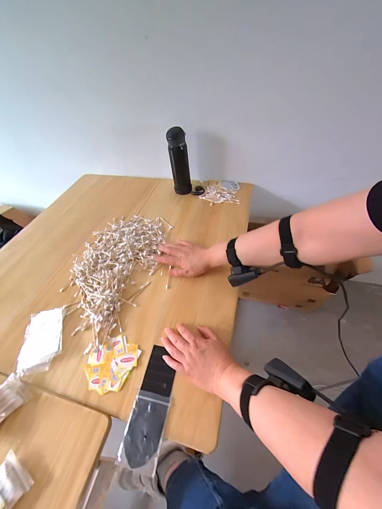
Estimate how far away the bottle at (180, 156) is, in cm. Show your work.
Edge pixels: (174, 126), (183, 195)
Actual size ~ 24.9 cm
Size in the image = sqrt((183 - 174)**2 + (195 - 126)**2) = 70 px
Focal length ~ 200 px
Depth = focal length * actual size / size in the image = 200 * 24.9 / 70 = 71.1 cm
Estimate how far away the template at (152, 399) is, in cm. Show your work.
Edge pixels: (164, 349), (131, 468)
Actual size ~ 23.0 cm
Size in the image = sqrt((164 - 131)**2 + (468 - 349)**2) = 123 px
Depth = focal length * actual size / size in the image = 200 * 23.0 / 123 = 37.4 cm
